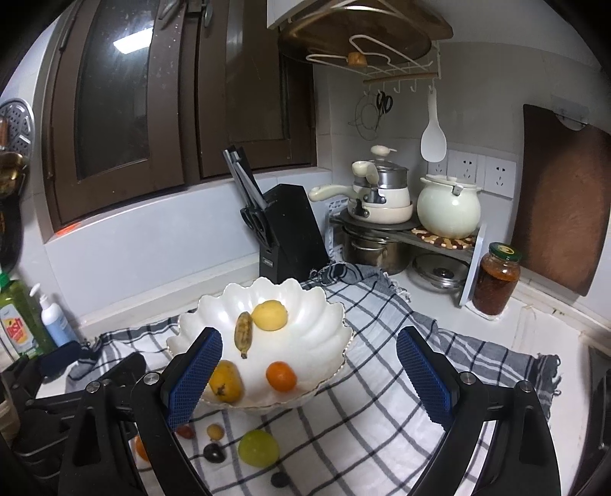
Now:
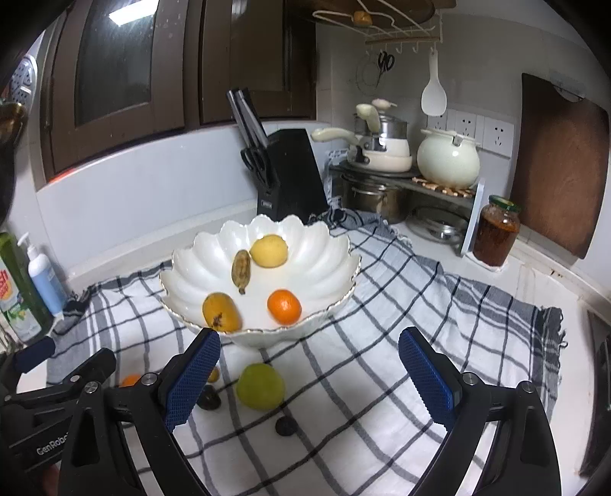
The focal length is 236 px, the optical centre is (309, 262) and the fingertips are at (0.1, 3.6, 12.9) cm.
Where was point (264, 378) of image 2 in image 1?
[262, 442]
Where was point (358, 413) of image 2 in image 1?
[343, 471]
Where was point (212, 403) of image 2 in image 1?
[218, 458]
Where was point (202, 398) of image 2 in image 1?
[210, 453]
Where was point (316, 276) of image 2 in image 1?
[312, 342]
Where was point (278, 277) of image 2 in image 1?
[277, 342]
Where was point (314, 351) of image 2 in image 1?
[307, 415]
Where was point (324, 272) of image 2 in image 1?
[320, 338]
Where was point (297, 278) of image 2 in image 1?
[295, 343]
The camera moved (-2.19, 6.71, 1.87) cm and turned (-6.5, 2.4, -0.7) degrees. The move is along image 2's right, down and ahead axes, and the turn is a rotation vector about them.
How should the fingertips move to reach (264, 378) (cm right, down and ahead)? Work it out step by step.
In image 1: (262, 442)
Lens distortion: too large to triangulate
Depth ≈ 19.6 cm
Right of the camera ≈ -4.1 cm
Down from the camera ≈ 10.7 cm
Offset = (right, down, depth) - fingertips = (-4.1, 10.7, 19.6) - (0.1, 3.6, 12.9) = (-4.2, 7.1, 6.7) cm
Between the fingers? no
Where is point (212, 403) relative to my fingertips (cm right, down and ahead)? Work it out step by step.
In image 1: (218, 458)
Lens distortion: too large to triangulate
Depth ≈ 19.4 cm
Right of the camera ≈ -9.8 cm
Down from the camera ≈ 14.4 cm
Offset = (right, down, depth) - fingertips = (-9.8, 14.4, 19.4) - (0.1, 3.6, 12.9) = (-9.9, 10.8, 6.5) cm
Between the fingers? no
